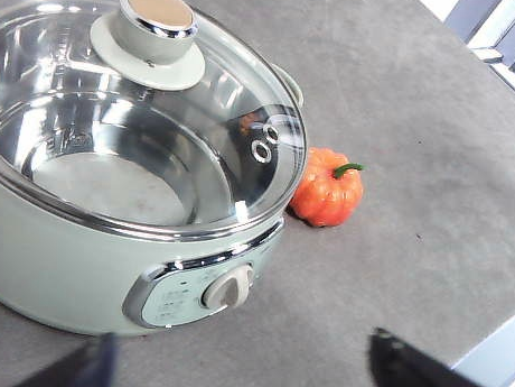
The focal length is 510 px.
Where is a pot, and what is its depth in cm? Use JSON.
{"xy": [46, 254], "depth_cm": 28.4}
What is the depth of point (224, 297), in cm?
34.5
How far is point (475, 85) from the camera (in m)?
0.878
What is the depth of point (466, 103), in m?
0.825
